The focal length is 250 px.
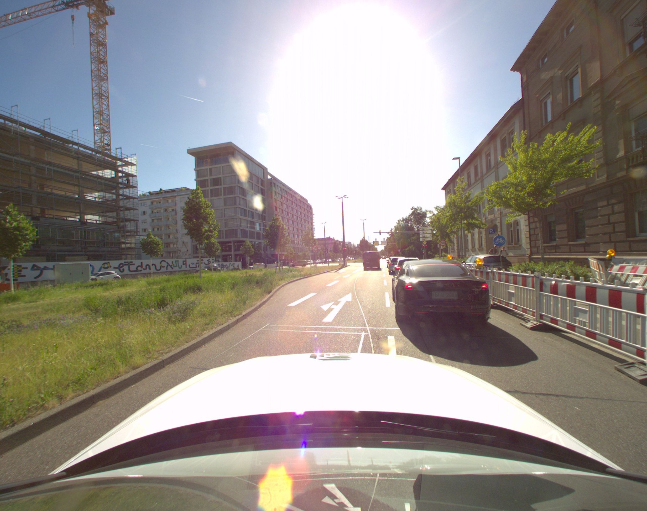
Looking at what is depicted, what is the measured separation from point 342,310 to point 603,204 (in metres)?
14.3

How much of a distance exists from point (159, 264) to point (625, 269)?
49.4 meters

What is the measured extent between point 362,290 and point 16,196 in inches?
1792

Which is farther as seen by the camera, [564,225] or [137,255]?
[137,255]

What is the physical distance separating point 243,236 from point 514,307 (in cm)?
7444

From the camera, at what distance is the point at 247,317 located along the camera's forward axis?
22.4 ft

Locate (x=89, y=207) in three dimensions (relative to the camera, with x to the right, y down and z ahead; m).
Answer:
(-37.94, -7.73, 41.93)

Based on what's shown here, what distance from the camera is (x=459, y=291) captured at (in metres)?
4.93

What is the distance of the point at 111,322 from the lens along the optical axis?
5.72 meters

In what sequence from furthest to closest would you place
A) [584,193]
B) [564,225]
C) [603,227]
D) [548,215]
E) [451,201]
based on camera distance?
1. [451,201]
2. [548,215]
3. [564,225]
4. [584,193]
5. [603,227]

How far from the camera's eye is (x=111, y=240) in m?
43.5

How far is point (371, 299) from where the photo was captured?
29.8ft

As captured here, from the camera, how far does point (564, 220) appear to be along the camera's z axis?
1491cm

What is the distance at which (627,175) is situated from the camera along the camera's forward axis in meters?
10.7

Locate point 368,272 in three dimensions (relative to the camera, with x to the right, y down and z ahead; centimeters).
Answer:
(447, 165, 2537)

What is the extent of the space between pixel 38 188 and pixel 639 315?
177 feet

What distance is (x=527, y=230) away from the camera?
18.8 metres

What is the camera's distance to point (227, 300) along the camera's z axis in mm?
8917

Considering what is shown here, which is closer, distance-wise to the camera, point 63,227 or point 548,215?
point 548,215

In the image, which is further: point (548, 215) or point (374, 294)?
point (548, 215)

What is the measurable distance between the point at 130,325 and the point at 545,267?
48.6 ft

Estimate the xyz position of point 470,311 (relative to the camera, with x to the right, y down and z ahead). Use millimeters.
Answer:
(2783, 1047, 4769)

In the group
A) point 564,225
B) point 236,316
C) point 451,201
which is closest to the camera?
point 236,316
